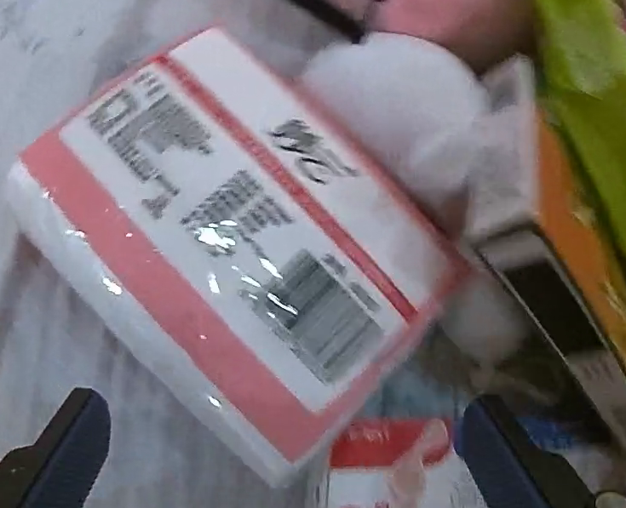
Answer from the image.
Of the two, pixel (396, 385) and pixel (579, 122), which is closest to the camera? pixel (579, 122)
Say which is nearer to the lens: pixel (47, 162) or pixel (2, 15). pixel (47, 162)
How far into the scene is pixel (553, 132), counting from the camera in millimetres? 143
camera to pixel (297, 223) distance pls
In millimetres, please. 138
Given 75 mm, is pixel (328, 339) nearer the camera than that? No
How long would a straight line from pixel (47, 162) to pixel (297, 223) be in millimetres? 71
